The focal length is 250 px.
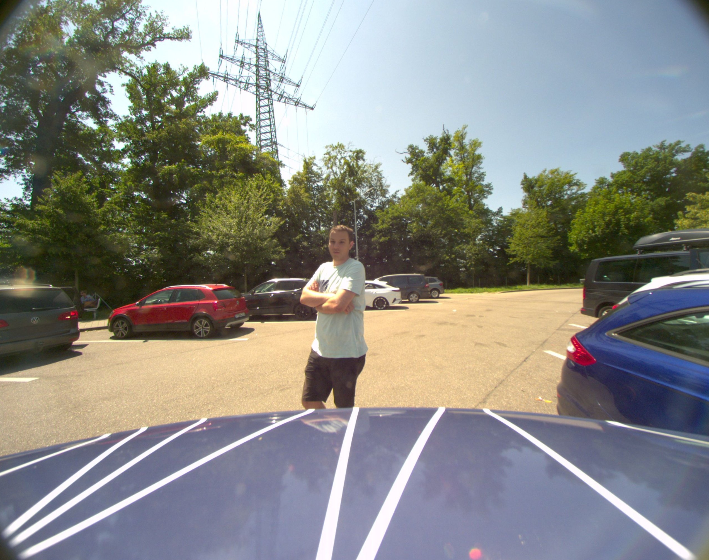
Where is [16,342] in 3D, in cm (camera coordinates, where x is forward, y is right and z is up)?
(500, -656, -122)

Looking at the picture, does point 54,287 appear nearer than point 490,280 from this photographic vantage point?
Yes

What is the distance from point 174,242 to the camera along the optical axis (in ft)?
66.0

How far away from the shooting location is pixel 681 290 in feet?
10.5

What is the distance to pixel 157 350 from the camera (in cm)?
639

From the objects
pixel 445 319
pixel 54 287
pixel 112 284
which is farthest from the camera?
pixel 112 284

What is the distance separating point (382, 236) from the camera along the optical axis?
2674 centimetres

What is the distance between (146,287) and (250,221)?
9963 mm

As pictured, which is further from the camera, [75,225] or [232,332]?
[75,225]

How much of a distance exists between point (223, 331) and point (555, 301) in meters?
16.7

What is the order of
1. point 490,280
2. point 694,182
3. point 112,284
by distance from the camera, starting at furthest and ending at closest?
point 694,182
point 490,280
point 112,284

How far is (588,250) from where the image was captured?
25.7 meters

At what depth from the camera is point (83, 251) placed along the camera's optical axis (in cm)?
1223

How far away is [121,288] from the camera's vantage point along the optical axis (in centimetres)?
1893

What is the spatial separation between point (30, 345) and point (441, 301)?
16324 mm

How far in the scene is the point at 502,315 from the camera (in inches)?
394

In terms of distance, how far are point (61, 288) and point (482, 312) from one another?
24903 millimetres

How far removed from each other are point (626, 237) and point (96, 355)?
3688 cm

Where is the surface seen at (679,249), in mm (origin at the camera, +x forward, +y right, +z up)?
(5384, 7004, 646)

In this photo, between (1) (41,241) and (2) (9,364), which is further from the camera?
(1) (41,241)

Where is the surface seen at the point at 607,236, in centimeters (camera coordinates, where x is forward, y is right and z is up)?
(2370, 2395, 404)

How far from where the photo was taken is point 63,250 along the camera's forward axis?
11263mm

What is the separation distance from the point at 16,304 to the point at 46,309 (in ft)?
1.43
